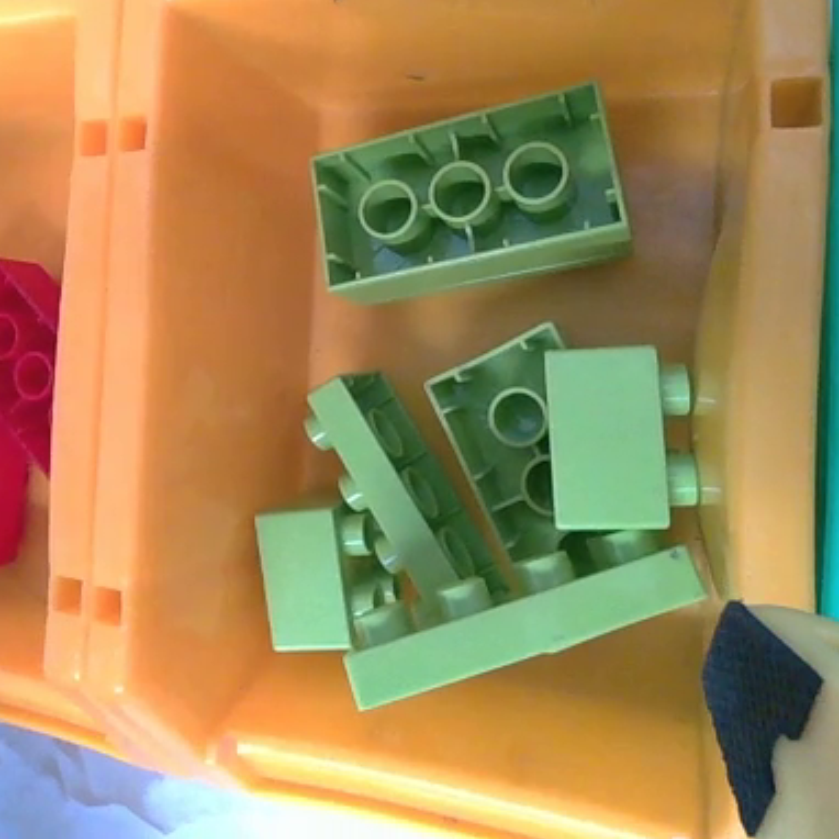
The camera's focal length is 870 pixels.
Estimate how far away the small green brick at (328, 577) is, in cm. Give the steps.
True size ≈ 2.7 cm
Endpoints: (266, 586), (383, 570)
Apparent size = √((383 − 266)² + (586 − 570)²) = 118 px
Depth = focal length × true size / apparent size = 870 × 2.7 / 118 = 19.9 cm
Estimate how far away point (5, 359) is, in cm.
24.6
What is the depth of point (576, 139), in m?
0.179
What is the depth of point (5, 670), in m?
0.214
